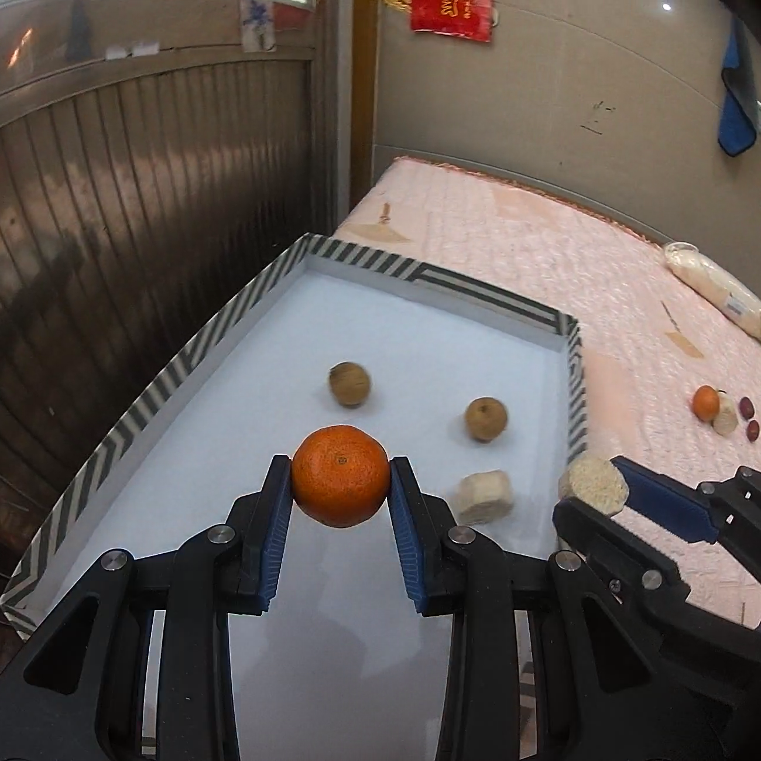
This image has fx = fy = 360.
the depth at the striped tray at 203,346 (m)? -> 0.205
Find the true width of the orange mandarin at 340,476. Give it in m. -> 0.031
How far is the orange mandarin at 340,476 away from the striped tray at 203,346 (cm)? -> 13.7
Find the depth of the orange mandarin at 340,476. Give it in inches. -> 4.2
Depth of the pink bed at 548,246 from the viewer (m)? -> 0.369
